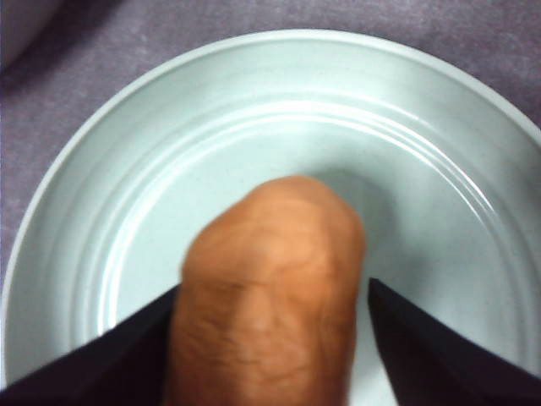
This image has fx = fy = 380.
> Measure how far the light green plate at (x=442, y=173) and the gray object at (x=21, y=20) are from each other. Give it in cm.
I get 16.7 cm.
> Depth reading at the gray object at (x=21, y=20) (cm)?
It's about 14.7 cm away.
